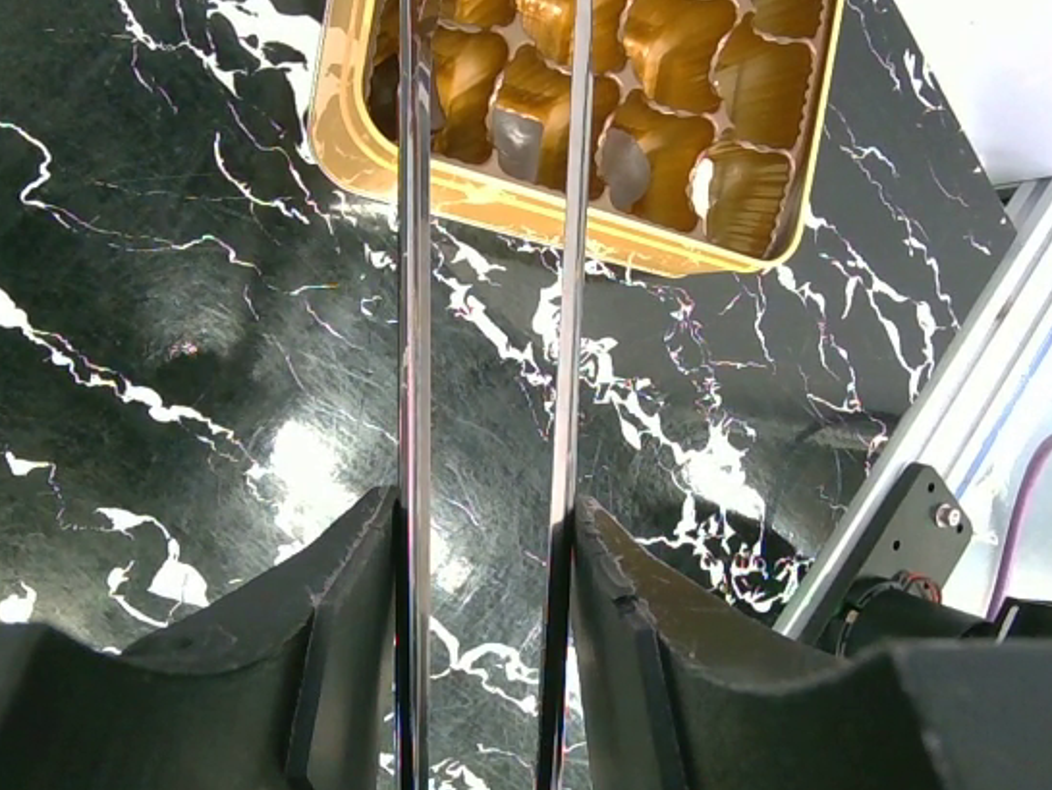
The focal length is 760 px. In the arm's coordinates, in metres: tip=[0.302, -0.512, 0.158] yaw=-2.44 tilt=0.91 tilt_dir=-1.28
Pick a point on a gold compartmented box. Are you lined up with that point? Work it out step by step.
Gold compartmented box: pixel (717, 33)
Where the gripper would land if lowered vertically: (311, 443)
Offset right in the picture ≈ 0.137 m
Offset up in the picture ≈ 0.154 m
Picture right, in the arm's axes = (cos(yaw), sin(yaw)) = (cos(-2.44), sin(-2.44)) = (-0.764, -0.645)
Picture up, in the arm's axes = (-sin(yaw), cos(yaw)) = (0.645, -0.764)
Move = offset right × picture right + offset up × picture up = 0.137 × (-0.764, -0.645) + 0.154 × (0.645, -0.764) = (-0.005, -0.206) m
Goal = tip + move = (0.302, -0.512) + (-0.005, -0.206) = (0.297, -0.718) m
Length of the move = √((-0.005)² + (-0.206)²) = 0.206 m
Lined up (within 0.02 m)? 0.206 ≥ 0.02, so no
